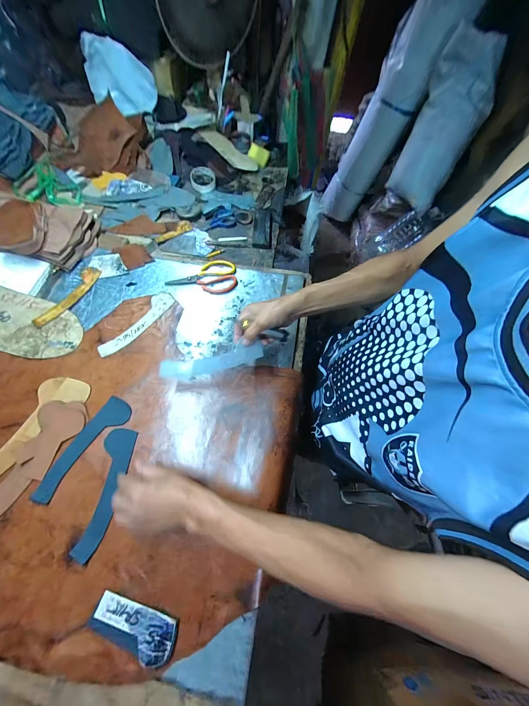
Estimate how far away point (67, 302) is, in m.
0.600
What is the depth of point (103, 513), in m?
0.435
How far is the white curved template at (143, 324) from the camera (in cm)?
58.2
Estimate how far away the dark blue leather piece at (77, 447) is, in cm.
46.1
